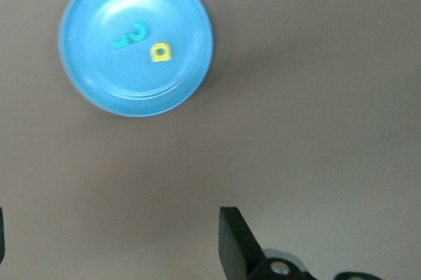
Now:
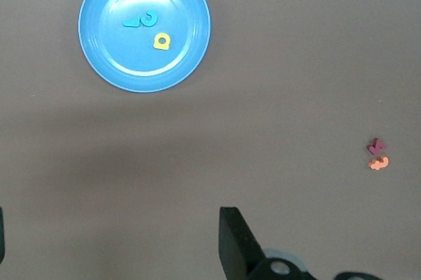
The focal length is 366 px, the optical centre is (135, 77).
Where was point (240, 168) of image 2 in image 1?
[290, 166]
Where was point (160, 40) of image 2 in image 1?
[158, 52]
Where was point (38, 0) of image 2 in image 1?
[16, 45]
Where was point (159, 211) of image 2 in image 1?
[210, 227]
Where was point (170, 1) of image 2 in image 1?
[155, 5]
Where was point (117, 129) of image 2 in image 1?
[139, 154]
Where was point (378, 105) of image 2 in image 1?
out of view
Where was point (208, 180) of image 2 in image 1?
[256, 186]
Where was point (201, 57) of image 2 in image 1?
[208, 61]
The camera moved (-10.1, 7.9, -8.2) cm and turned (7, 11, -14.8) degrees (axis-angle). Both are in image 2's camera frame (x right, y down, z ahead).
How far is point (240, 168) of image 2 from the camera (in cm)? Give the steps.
Match in image 1: (290, 166)
Lens distortion: small
Corrected for the turn = (290, 166) rotated by (-7, -11, 14.8) degrees = (185, 236)
Parallax in y = 236 − 168 = 68 px
Pixels from centre = 236 − 77 = 159 px
Depth = (focal length × move down − pixels from centre × move ahead) ÷ parallax = (366 × 7.9 − 159 × (-8.2)) ÷ 68 = (2891.4 − (-1303.8)) ÷ 68 = 4195.2 ÷ 68 = 61.7 cm
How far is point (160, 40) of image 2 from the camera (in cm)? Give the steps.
Match in image 1: (158, 52)
Lens distortion: small
Corrected for the turn = (158, 52) rotated by (-7, -11, 14.8) degrees = (88, 94)
Parallax in x = 88 − 160 = -72 px
Pixels from centre = 88 − 135 = -47 px
Depth = (focal length × move right − pixels from centre × move ahead) ÷ parallax = (366 × (-10.1) − (-47) × (-8.2)) ÷ (-72) = (-3696.6 − 385.4) ÷ (-72) = -4082 ÷ (-72) = 56.7 cm
